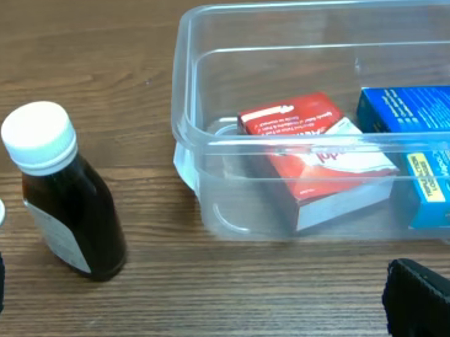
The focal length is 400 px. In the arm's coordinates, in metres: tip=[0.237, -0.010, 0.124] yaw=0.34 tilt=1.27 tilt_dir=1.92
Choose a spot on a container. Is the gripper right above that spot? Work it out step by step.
Container: pixel (267, 52)
Where the gripper would land: below the picture
Error right in the picture ~ 0.051 m
Error up in the picture ~ 0.201 m
Picture right, in the arm's axes = (cos(yaw), sin(yaw)) = (cos(0.34), sin(0.34)) = (0.943, 0.333)
Picture up, in the arm's axes = (-sin(yaw), cos(yaw)) = (-0.333, 0.943)
Move = error right * picture right + error up * picture up = 0.051 * (0.943, 0.333) + 0.201 * (-0.333, 0.943) = (-0.019, 0.207) m
New position = tip + move = (0.237, -0.010) + (-0.019, 0.207) = (0.218, 0.197) m
Distance to move = sqrt((-0.019)**2 + 0.207**2) = 0.208 m
Lined up (within 0.02 m)? 0.208 >= 0.02, so no
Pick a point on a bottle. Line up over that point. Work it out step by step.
Bottle: pixel (67, 194)
Where the gripper would land: below the picture
Error right in the picture ~ -0.061 m
Error up in the picture ~ 0.071 m
Picture right, in the arm's axes = (cos(yaw), sin(yaw)) = (cos(0.34), sin(0.34)) = (0.943, 0.333)
Picture up, in the arm's axes = (-sin(yaw), cos(yaw)) = (-0.333, 0.943)
Move = error right * picture right + error up * picture up = -0.061 * (0.943, 0.333) + 0.071 * (-0.333, 0.943) = (-0.081, 0.047) m
New position = tip + move = (0.237, -0.010) + (-0.081, 0.047) = (0.156, 0.037) m
Distance to move = sqrt((-0.081)**2 + 0.047**2) = 0.094 m
Lined up before moving (within 0.02 m)? 0.094 >= 0.02, so no
